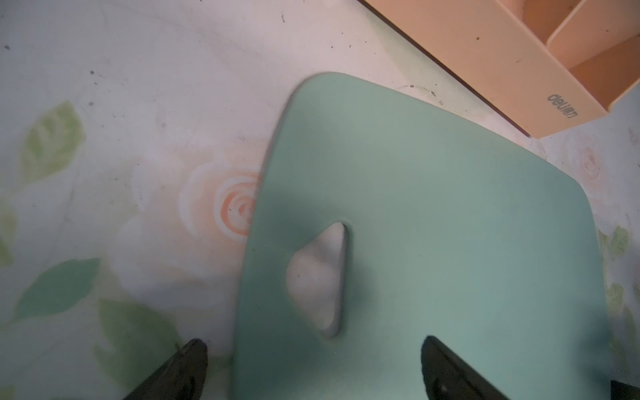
* **the pale green board seen at 474,257 left-right relation to gripper:** right
* **remaining stroke from fingertips to the pale green board seen at 474,257:** 6.8 centimetres
